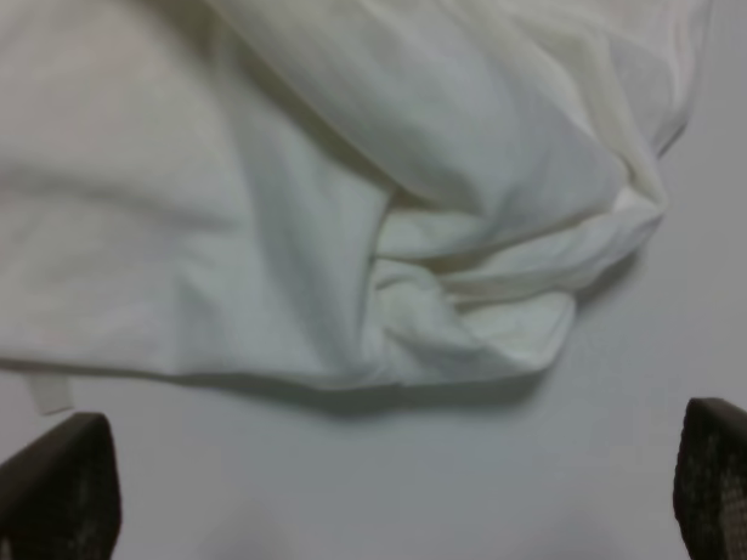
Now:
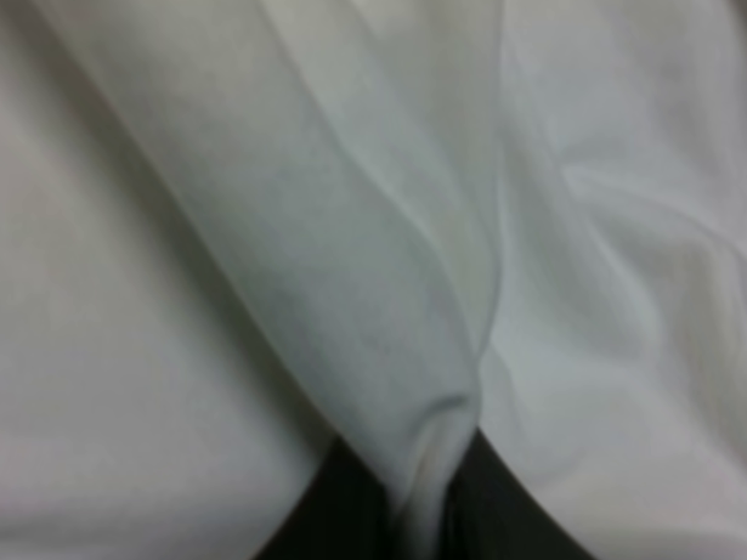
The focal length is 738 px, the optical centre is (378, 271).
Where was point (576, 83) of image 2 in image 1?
out of view
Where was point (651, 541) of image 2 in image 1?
[631, 280]
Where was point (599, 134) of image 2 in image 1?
[525, 24]
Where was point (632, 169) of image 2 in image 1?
[553, 40]
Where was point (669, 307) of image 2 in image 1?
[604, 123]
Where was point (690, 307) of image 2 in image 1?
[619, 120]
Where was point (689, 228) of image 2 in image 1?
[604, 69]
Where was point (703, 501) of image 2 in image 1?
[665, 248]
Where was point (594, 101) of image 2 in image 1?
[515, 4]
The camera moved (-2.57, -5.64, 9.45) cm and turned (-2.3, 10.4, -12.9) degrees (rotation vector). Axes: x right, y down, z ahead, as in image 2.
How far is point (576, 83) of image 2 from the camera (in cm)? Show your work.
In image 1: out of view, so can't triangulate
Depth by eye ≈ 15.9 cm
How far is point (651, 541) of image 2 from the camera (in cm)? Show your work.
In image 1: (631, 280)
Lens distortion: small
Corrected for the turn = (631, 280) rotated by (2.3, -10.4, 12.9) degrees = (485, 290)
Parallax in y = 290 - 541 = -251 px
Pixels from centre = 290 - 271 = 19 px
Depth = (focal length · move down - pixels from centre · move ahead) / parallax = (738 · (-5.64) - 19 · 9.45) / (-251) = (-4162.32 - 179.55) / (-251) = -4341.87 / (-251) = 17.3 cm
